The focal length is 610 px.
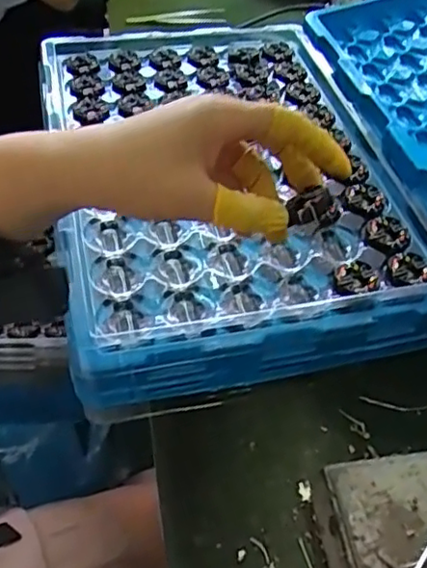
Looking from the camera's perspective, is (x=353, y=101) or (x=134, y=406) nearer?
(x=134, y=406)

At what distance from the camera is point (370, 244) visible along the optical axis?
44.4 cm

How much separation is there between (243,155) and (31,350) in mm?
388

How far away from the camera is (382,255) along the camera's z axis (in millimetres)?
437

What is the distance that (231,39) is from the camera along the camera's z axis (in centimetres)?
60.6

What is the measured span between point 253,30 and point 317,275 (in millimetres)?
321

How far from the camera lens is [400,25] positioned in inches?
24.21

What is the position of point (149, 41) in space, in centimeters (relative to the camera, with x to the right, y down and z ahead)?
(-6.4, -24.5, 61.1)

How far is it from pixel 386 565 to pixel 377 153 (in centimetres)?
32.9

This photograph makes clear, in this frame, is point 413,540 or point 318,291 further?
point 318,291

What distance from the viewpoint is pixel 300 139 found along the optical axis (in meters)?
0.310

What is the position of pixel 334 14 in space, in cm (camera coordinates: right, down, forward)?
(12.8, -28.4, 62.9)

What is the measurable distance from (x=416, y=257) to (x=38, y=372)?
0.410 metres

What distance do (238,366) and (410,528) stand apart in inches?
5.37

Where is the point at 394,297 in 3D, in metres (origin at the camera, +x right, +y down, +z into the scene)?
(0.121, 0.009, 0.407)

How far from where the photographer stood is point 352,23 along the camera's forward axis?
62.3 centimetres

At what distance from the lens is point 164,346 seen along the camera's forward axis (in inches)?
14.99

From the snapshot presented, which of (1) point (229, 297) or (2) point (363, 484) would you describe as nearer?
(2) point (363, 484)

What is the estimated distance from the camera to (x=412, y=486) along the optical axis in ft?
1.128

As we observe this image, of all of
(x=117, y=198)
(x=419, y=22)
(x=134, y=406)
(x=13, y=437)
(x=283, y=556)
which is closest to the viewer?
(x=117, y=198)

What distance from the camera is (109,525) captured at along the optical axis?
61.3 centimetres

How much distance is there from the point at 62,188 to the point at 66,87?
27.8 centimetres

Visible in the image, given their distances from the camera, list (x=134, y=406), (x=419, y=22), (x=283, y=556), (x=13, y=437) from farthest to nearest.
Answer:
(x=13, y=437)
(x=419, y=22)
(x=134, y=406)
(x=283, y=556)
